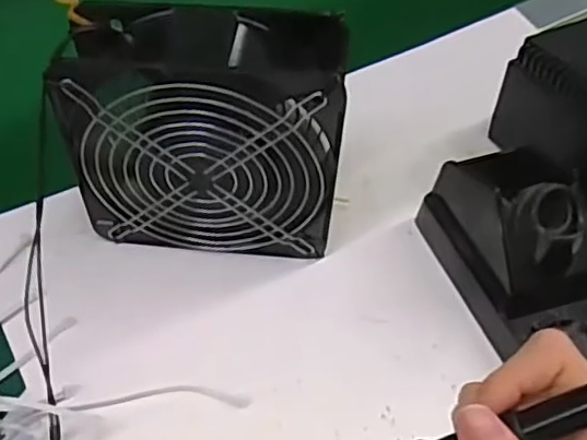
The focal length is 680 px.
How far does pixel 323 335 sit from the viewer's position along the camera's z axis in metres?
0.401

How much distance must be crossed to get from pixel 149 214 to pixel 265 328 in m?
0.098

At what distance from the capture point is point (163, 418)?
361 millimetres

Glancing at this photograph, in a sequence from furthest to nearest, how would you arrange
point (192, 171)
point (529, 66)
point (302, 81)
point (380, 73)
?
1. point (380, 73)
2. point (529, 66)
3. point (192, 171)
4. point (302, 81)

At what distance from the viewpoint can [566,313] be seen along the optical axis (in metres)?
0.404

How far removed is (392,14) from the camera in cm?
93.8

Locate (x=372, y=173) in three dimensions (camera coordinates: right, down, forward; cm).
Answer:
(5.4, -3.3, 49.3)

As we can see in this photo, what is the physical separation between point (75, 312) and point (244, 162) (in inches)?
5.74

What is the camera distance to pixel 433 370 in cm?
38.4

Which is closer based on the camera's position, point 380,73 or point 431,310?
point 431,310

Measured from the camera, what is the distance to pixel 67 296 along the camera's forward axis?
40.8cm

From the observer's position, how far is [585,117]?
434 mm

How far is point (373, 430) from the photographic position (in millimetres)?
364

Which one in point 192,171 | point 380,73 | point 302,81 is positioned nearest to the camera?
point 302,81

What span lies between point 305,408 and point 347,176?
18.3 cm

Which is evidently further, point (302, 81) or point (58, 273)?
point (58, 273)

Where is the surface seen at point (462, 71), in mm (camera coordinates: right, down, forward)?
(134, -119, 569)

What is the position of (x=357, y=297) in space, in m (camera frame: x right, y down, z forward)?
(0.038, 0.048, 0.421)

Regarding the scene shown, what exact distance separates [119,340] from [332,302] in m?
0.131

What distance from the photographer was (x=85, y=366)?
375 mm

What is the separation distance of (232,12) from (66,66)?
0.289 feet

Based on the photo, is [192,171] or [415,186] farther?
[415,186]

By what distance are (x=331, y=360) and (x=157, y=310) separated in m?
0.113
